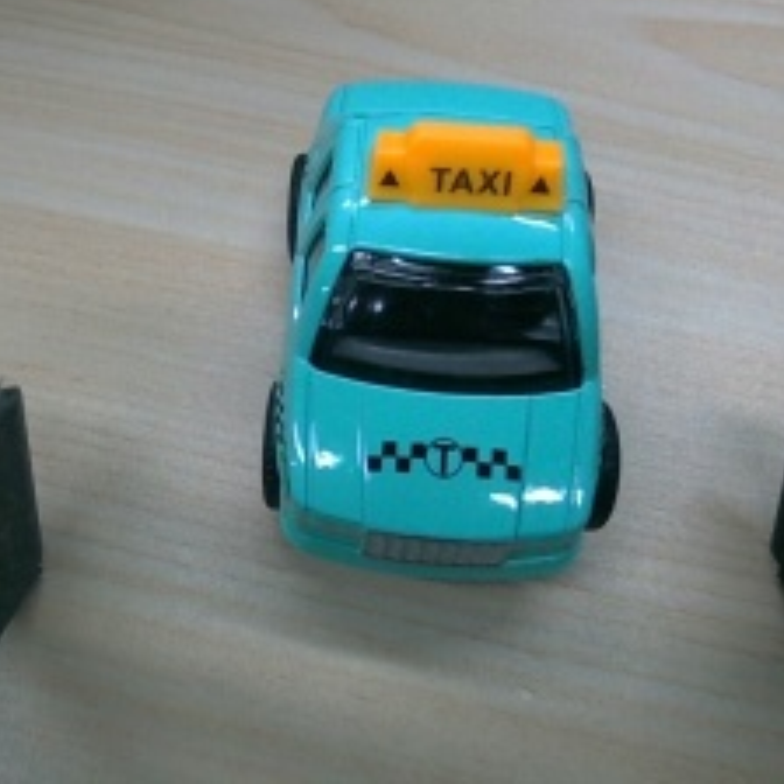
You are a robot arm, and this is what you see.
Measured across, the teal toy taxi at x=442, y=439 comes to 0.033 m.
